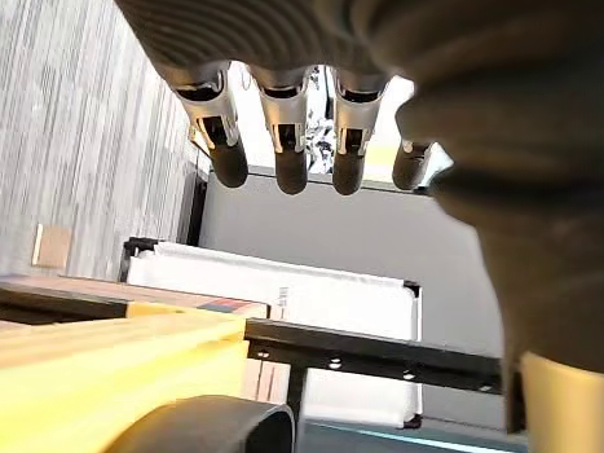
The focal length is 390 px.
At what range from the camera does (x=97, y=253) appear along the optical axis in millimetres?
1211

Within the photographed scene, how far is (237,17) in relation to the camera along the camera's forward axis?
76mm

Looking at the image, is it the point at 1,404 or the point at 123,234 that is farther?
the point at 123,234

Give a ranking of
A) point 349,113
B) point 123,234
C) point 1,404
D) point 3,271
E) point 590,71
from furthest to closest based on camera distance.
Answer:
1. point 123,234
2. point 3,271
3. point 349,113
4. point 1,404
5. point 590,71

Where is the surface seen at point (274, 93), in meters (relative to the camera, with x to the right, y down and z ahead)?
(-0.008, -0.043, 0.130)

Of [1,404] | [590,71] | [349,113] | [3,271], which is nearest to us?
[590,71]

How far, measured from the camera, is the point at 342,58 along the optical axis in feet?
0.278

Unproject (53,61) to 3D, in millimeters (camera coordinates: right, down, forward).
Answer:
(-600, -398, 1019)

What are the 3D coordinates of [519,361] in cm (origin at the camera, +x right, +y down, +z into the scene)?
(3.4, 2.1, 5.7)

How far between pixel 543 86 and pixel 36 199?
3.819ft

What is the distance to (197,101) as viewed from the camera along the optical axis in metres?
0.123

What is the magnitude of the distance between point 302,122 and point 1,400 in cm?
11.9

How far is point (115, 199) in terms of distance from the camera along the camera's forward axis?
4.181 feet

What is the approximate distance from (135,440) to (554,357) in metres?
0.111

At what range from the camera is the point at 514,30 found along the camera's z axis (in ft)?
0.150

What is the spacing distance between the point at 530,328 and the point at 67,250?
1.239 meters

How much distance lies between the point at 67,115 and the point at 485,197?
1.230 metres

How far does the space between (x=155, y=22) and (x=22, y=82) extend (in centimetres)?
108.5

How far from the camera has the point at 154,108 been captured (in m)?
1.424

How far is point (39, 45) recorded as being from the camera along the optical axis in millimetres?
977

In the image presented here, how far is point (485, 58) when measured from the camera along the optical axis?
1.95 inches

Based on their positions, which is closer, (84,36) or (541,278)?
(541,278)

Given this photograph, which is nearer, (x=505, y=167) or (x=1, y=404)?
(x=505, y=167)
